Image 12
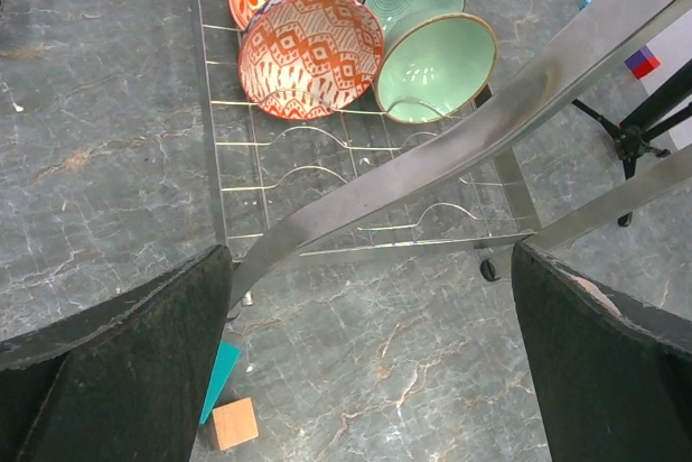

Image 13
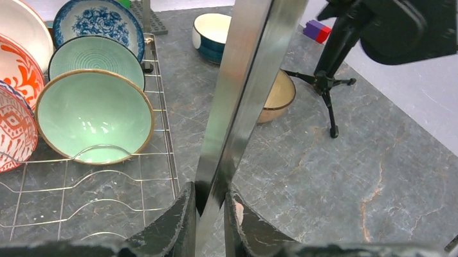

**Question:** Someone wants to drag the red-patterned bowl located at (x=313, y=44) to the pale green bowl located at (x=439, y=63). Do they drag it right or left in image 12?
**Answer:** right

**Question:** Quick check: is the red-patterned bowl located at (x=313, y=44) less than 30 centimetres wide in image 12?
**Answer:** yes

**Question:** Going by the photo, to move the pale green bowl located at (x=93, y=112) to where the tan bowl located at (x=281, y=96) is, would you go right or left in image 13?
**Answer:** right

